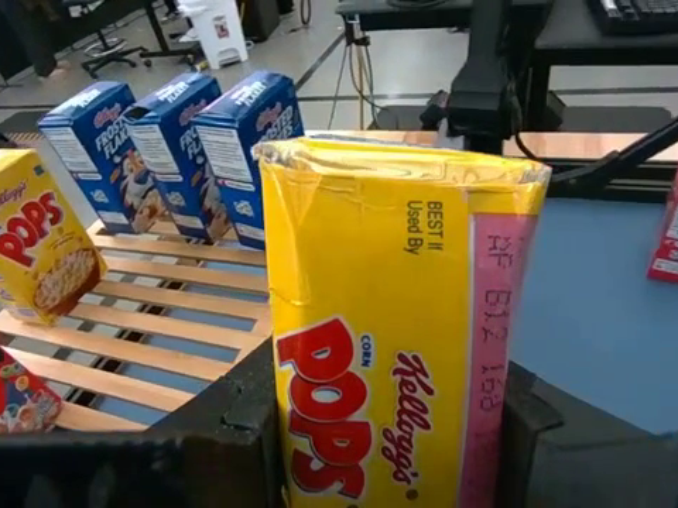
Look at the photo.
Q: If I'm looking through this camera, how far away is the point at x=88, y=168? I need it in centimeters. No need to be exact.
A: Estimated at 38 centimeters.
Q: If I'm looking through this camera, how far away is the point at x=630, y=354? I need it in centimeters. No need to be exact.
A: Estimated at 45 centimeters.
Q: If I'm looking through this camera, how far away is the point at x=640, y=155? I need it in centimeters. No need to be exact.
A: Estimated at 56 centimeters.
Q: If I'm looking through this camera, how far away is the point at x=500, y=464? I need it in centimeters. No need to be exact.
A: Estimated at 7 centimeters.
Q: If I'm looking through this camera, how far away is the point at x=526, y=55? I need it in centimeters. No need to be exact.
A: Estimated at 86 centimeters.
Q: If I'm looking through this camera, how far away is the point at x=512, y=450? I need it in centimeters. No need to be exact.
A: Estimated at 6 centimeters.
